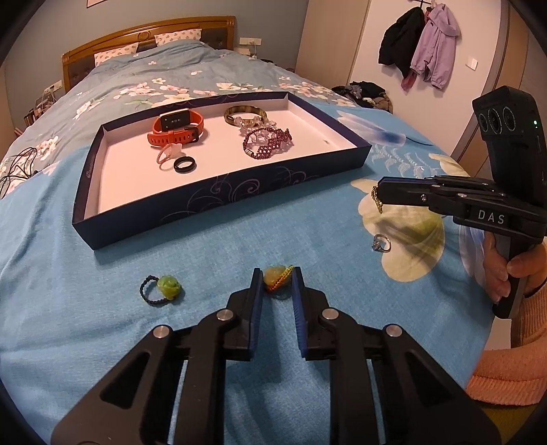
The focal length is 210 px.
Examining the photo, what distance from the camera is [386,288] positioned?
138 millimetres

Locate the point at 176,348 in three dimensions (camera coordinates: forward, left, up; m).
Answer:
(0.064, 0.038, -0.049)

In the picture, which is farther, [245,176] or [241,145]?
[241,145]

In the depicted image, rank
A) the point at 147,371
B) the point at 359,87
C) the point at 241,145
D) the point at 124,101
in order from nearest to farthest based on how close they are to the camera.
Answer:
1. the point at 147,371
2. the point at 241,145
3. the point at 124,101
4. the point at 359,87

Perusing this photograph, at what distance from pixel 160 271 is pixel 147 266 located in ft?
0.037

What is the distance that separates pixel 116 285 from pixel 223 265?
0.079 m

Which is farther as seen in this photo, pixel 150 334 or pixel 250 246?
pixel 250 246

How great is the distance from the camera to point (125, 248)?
0.126 meters

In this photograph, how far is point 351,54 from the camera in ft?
4.663

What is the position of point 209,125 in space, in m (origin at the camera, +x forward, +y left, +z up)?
(0.250, 0.088, 0.126)

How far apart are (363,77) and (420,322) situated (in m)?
2.029

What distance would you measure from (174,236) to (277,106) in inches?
10.75

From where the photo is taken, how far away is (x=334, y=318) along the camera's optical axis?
2.96 inches

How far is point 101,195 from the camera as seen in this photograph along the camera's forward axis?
0.150 metres

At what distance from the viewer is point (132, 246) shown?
128 millimetres

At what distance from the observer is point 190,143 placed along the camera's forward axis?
217 mm

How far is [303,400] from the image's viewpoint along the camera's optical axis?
84 mm

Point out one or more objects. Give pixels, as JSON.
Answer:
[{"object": "pink ring", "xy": [168, 156]}, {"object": "gold chain", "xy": [377, 202]}, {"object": "green stone ring", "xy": [164, 288]}, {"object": "blue flowered bedspread", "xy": [102, 308]}, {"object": "purple beaded bracelet", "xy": [268, 144]}, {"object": "yellow stone ring", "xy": [278, 278]}]
